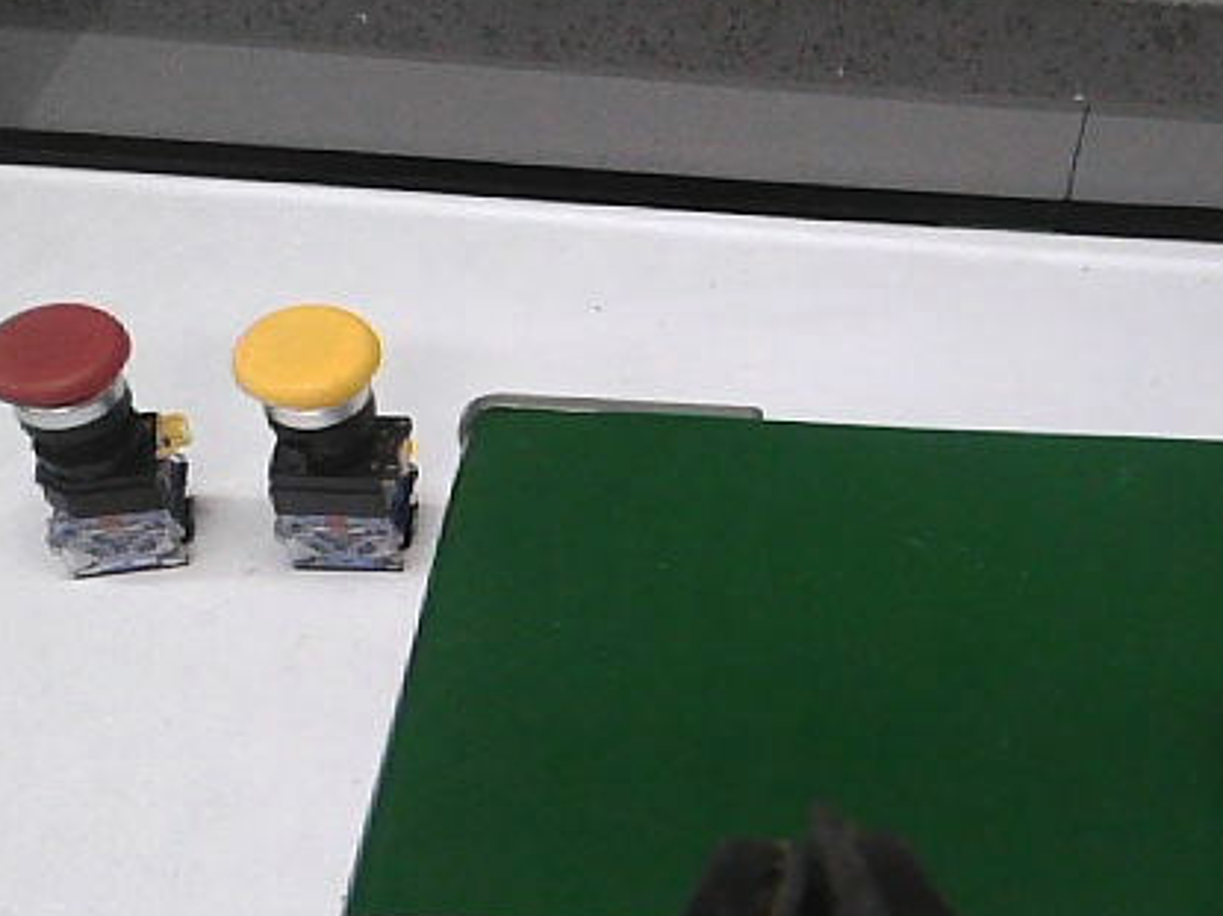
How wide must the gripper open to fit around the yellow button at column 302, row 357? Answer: 3.7 cm
